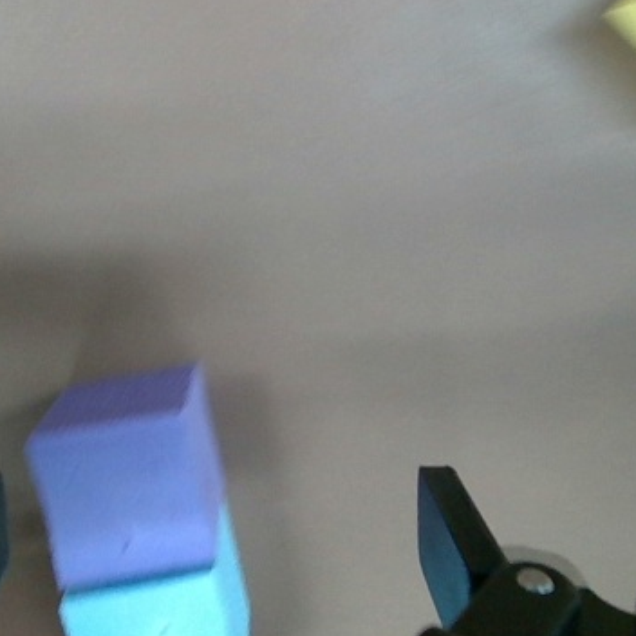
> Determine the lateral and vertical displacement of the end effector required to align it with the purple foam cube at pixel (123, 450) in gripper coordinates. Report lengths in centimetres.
left: 3.8 cm, down: 3.2 cm
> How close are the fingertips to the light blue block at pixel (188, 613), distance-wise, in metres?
approximately 0.130 m
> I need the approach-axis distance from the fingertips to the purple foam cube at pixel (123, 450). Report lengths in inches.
approximately 3.5 in
